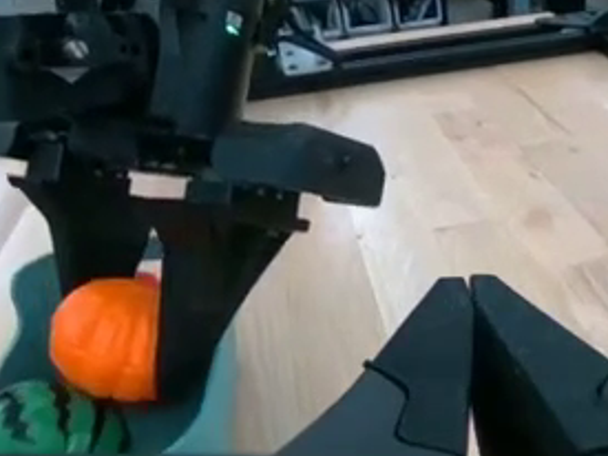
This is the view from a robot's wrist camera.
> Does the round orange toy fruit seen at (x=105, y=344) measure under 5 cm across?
yes
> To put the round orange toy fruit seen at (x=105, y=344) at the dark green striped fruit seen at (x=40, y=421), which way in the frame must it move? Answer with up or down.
down
